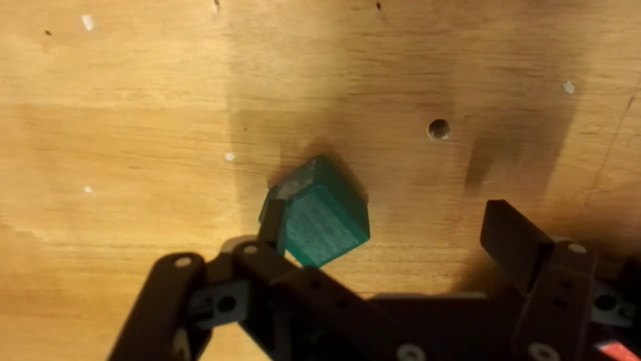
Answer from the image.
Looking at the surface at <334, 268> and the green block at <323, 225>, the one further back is the surface at <334, 268>.
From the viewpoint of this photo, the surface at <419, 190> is 18.8 centimetres away.
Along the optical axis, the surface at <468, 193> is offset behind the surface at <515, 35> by 3.8 centimetres.
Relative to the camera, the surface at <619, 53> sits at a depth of 15.1 centimetres.
